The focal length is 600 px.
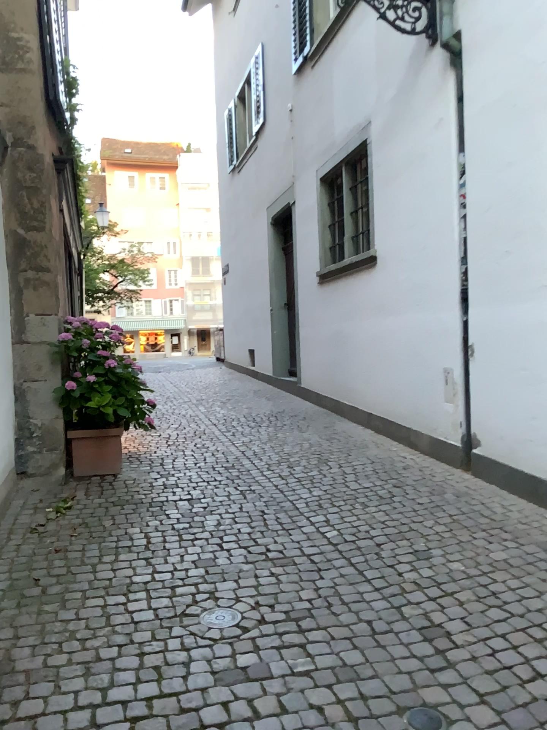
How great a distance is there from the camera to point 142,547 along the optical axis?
3449 millimetres

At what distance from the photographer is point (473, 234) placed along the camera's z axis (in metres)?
4.36

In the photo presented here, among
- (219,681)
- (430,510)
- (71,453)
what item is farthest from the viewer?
(71,453)

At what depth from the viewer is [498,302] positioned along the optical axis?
4273 millimetres

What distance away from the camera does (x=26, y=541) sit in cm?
354

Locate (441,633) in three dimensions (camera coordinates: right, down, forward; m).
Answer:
(0.71, 1.15, 2.53)

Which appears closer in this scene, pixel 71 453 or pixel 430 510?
pixel 430 510

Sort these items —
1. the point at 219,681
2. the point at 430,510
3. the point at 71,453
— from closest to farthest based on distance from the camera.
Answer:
the point at 219,681 < the point at 430,510 < the point at 71,453

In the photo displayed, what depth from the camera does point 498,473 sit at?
14.2ft

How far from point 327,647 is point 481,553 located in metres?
1.21

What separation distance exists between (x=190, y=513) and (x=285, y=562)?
0.98 meters

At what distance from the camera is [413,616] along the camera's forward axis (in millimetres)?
2668

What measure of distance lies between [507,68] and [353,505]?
307cm

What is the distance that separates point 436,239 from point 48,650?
3.89 m

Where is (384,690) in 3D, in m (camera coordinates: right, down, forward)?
(0.40, 1.19, 2.17)

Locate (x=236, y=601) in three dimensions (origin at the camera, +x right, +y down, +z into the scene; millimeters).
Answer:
(-167, 1140, 2822)

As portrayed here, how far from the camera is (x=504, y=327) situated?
4258mm

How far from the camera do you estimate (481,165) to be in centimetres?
421

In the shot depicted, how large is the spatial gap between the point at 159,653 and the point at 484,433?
117 inches

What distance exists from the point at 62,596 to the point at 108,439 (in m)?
2.03

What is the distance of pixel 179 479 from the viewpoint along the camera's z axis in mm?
4824

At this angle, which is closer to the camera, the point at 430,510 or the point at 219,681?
the point at 219,681
